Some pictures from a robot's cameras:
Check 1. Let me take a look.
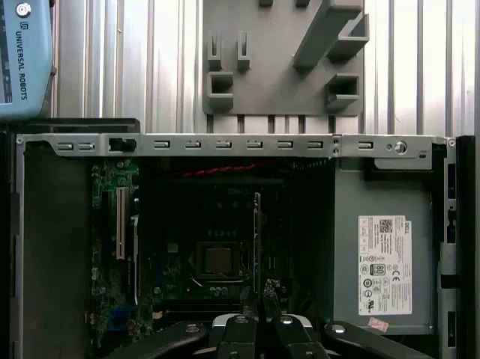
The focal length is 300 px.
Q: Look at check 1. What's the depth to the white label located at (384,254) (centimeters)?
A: 22.9 cm
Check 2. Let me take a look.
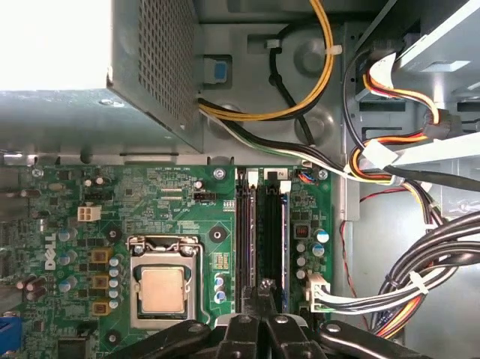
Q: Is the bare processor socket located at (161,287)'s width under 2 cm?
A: no
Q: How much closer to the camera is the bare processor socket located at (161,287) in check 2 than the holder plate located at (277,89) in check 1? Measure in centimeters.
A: 17.2 cm
